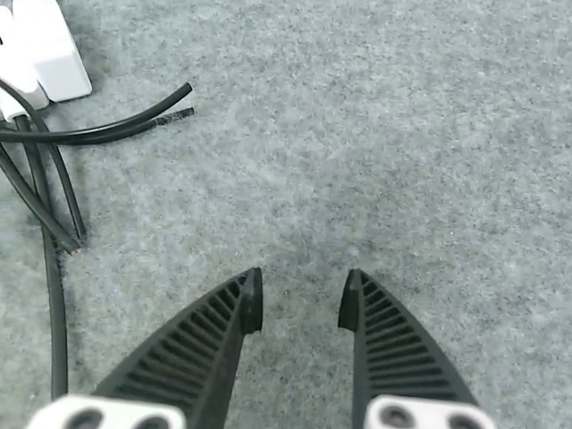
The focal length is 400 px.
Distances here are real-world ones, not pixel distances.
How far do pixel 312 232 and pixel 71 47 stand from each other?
13.7 cm

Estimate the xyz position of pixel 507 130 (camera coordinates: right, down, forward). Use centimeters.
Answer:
(12.3, -4.4, 22.2)

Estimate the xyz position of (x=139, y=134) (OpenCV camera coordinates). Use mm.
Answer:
(-70, -38, 201)

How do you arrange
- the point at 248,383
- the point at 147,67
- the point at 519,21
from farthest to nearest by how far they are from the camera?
the point at 519,21, the point at 147,67, the point at 248,383

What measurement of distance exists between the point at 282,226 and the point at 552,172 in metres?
0.146

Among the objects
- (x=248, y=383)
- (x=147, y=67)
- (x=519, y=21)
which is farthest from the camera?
(x=519, y=21)

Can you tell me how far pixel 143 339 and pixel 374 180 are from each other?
5.03 inches

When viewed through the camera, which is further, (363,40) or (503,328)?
(363,40)

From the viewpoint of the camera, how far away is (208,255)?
181 mm

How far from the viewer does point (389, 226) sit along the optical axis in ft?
0.633

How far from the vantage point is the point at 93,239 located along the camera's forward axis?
0.180 m

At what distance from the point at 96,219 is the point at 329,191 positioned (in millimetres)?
108

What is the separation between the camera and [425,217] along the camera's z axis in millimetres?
197

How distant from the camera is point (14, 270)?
171mm

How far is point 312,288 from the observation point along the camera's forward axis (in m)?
0.178

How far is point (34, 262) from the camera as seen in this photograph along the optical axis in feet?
0.569

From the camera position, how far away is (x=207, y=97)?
21.3 centimetres

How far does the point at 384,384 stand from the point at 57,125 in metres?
0.189

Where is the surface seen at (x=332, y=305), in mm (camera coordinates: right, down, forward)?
(22, 41, 176)

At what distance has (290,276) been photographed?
0.180 m

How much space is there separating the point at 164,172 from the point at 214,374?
0.127 m

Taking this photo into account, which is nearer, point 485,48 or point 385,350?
point 385,350
